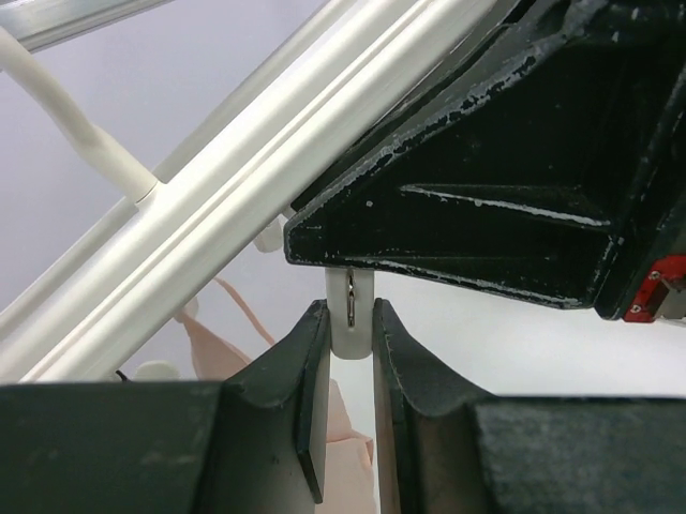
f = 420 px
Q1. What's the z-distance of the white dangling clip from the camera? Report lengths in inches.
A1. 5.4 in.

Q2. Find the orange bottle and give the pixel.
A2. Not found.

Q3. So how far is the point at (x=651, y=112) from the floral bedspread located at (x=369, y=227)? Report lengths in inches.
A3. Floral bedspread not found.

